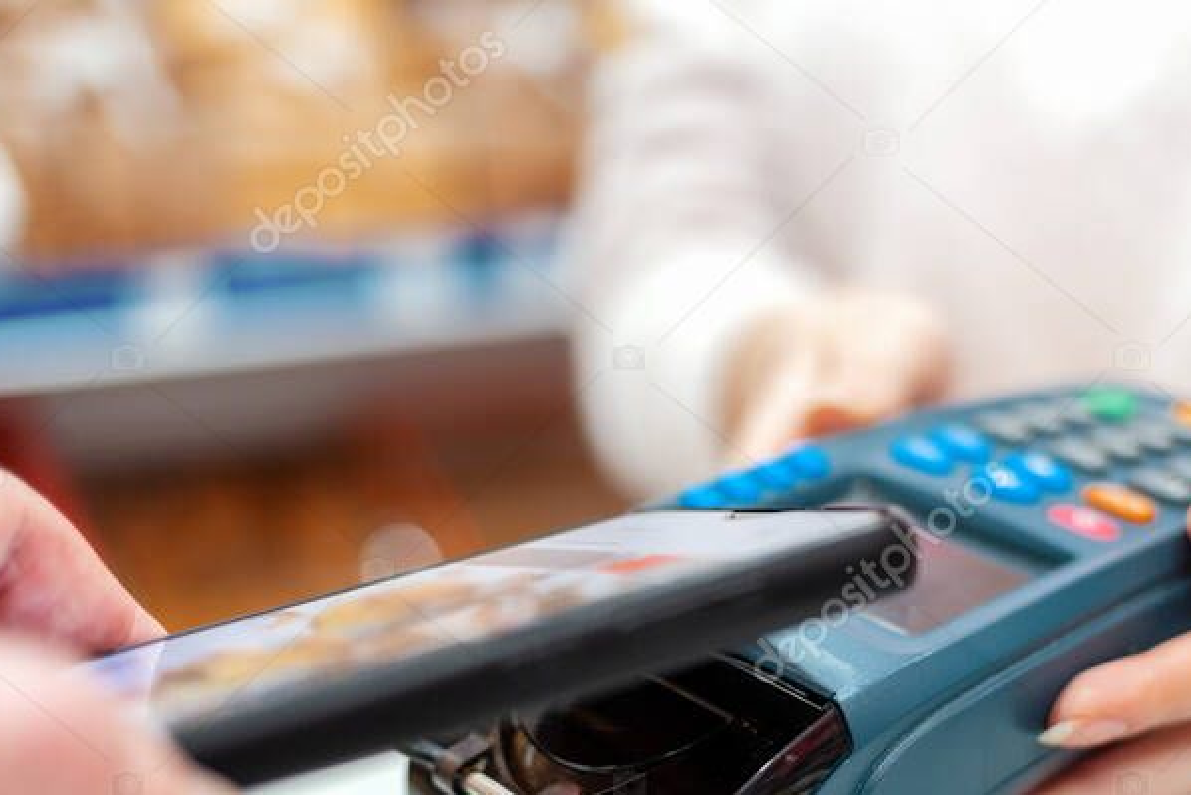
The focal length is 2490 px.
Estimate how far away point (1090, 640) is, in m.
0.394
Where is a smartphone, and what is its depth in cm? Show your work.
Location: (496, 634)
Edges: (122, 696), (913, 536)
Size in the image = sqrt((913 - 122)**2 + (696 - 536)**2) = 807 px
Actual size ~ 9.7 cm
Depth = focal length * actual size / size in the image = 2490 * 9.7 / 807 = 29.9 cm
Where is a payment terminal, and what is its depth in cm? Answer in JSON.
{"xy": [843, 704], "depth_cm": 35.4}
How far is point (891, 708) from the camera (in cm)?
35.9
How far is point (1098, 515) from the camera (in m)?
0.415
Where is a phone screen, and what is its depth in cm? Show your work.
Location: (447, 608)
Edges: (110, 688), (863, 511)
Size in the image = sqrt((863 - 110)**2 + (688 - 511)**2) = 774 px
Actual size ~ 9.6 cm
Depth = focal length * actual size / size in the image = 2490 * 9.6 / 774 = 30.9 cm
